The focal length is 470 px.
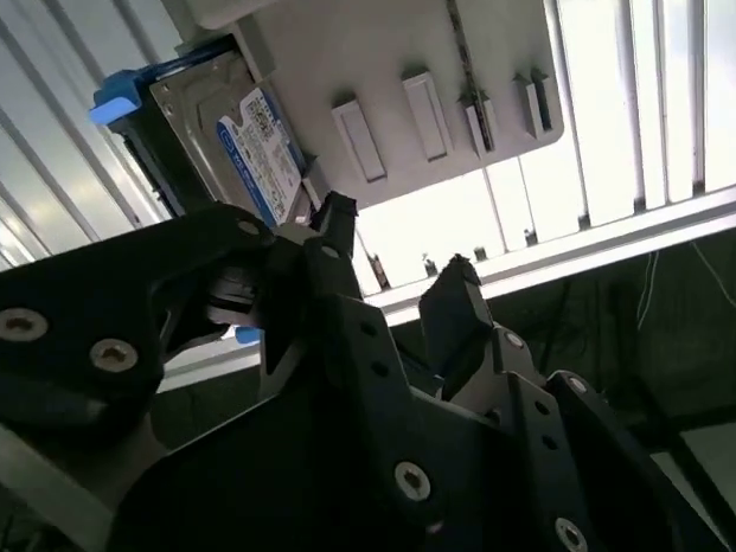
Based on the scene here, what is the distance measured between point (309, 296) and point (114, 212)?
1.033 ft

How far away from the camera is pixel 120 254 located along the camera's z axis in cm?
8.0

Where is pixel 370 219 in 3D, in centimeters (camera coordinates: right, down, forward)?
(0.2, -4.2, 35.0)

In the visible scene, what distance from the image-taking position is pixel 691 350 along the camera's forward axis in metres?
1.440

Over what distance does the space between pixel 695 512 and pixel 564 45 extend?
0.276 metres

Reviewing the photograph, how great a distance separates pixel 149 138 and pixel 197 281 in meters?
0.100

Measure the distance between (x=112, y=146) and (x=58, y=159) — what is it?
1.66 inches

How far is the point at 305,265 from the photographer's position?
0.105 m

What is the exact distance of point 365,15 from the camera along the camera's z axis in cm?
27.2

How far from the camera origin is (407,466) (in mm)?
65

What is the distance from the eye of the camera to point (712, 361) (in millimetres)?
1464

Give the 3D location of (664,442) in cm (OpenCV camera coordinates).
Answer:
(92.6, 52.1, 145.5)

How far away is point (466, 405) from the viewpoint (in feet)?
0.356

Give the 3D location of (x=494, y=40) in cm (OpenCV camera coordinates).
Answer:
(7.5, -13.9, 27.7)

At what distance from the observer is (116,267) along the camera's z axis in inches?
3.02

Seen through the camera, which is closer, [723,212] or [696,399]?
[723,212]

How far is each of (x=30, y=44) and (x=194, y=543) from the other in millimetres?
351

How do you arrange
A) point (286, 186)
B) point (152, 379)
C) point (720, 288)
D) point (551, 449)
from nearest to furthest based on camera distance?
point (152, 379), point (551, 449), point (286, 186), point (720, 288)

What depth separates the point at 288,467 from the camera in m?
0.067

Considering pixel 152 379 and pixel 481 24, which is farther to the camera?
pixel 481 24

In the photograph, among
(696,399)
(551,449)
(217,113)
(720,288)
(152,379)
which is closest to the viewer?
(152,379)

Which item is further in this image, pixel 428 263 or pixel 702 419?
pixel 702 419

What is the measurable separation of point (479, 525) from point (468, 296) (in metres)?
0.074
